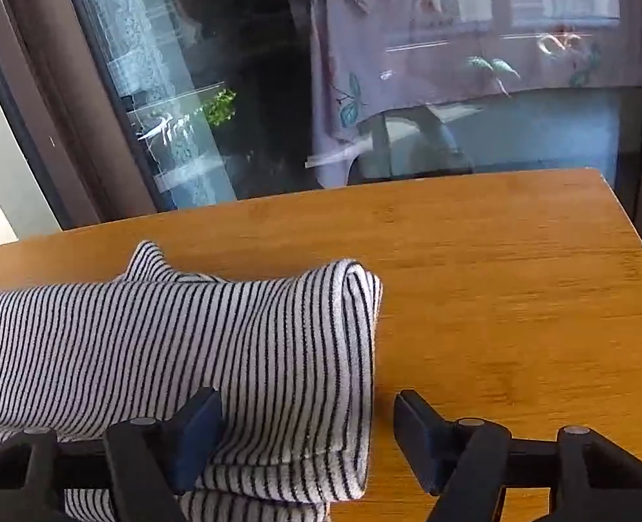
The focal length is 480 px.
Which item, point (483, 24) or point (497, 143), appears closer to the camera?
point (483, 24)

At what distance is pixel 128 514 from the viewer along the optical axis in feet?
0.193

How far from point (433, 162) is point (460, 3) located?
217 mm

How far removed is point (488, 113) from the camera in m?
0.569

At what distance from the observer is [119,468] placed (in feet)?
0.236

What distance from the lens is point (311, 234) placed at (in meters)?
0.270

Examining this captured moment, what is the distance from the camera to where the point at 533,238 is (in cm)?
22.7

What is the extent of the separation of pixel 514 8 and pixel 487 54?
6.9 cm

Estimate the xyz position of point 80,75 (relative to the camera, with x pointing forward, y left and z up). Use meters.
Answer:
(0.517, 0.298, 0.237)

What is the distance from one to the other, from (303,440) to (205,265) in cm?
16.0

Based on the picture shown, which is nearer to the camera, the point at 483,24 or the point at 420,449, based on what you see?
the point at 420,449

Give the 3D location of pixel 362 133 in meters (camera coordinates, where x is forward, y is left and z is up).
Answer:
(0.608, -0.054, 0.166)

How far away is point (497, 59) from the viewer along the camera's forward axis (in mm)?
522

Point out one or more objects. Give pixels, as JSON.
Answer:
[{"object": "window", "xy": [365, 42]}]

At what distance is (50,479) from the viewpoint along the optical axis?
66 millimetres

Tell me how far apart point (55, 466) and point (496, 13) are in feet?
1.930

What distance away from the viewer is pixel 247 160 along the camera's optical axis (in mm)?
644

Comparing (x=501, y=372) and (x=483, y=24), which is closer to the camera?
(x=501, y=372)
